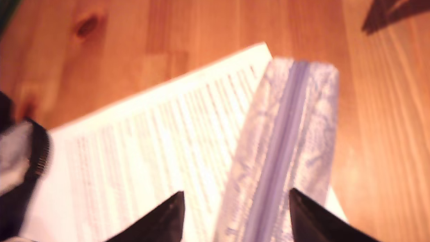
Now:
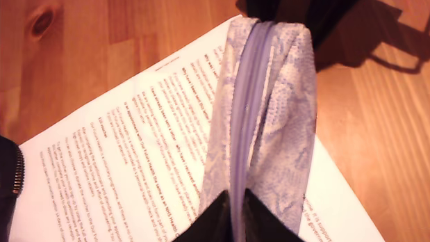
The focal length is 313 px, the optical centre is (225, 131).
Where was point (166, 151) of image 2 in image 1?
[182, 156]
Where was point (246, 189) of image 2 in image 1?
moved
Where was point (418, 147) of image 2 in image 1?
[409, 188]
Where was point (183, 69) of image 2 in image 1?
[207, 85]
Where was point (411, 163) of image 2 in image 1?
[400, 201]
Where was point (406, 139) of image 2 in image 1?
[398, 179]
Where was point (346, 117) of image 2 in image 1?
[348, 152]
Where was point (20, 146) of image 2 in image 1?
[51, 132]
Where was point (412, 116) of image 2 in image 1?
[407, 159]
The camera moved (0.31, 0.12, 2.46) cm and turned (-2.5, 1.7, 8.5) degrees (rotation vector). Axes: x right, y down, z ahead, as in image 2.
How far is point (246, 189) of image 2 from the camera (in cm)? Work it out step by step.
Match in image 1: it moved, so can't triangulate
Depth by eye ≈ 13.0 cm
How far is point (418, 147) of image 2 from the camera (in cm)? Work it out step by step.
Match in image 1: (409, 188)
Lens distortion: small
Without the rotation = (409, 188) rotated by (2.5, -1.7, -8.5) degrees = (401, 147)
Parallax in x = 401 - 418 = -17 px
Pixels from centre = 401 - 225 = 176 px
Depth = (focal length * move right - pixels from centre * move ahead) / parallax = (313 * 0.31 - 176 * 2.46) / (-17) = (97.03 - 432.96) / (-17) = -335.93 / (-17) = 19.8 cm
